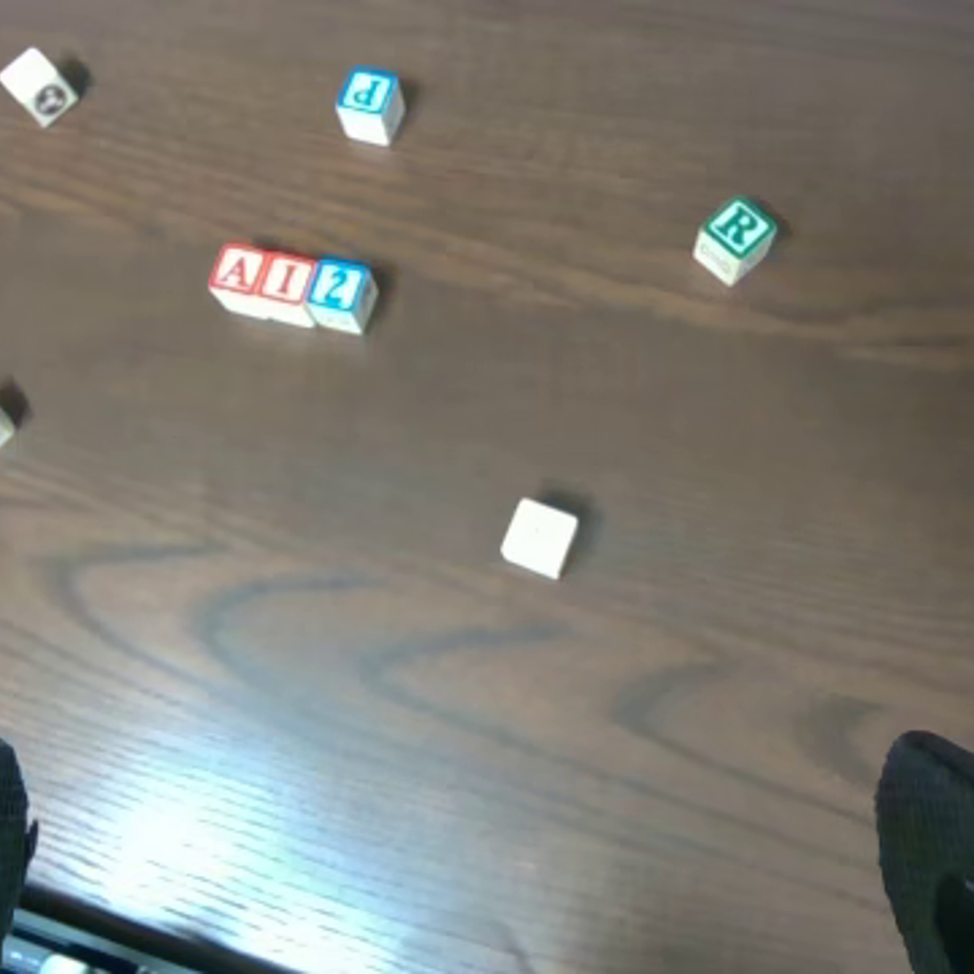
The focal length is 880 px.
Operator: width check, the pale block at column 372, row 98 vs 0.081 m: is it wider
a. No
b. Yes
Robot: a. No
Operator: Find the depth of the green-white block at column 737, row 234.
a. 0.321 m
b. 0.470 m
Robot: b. 0.470 m
Operator: The pale block at column 372, row 98 is how far from the camera?
a. 0.525 m
b. 0.922 m
c. 0.170 m
d. 0.299 m
Robot: a. 0.525 m
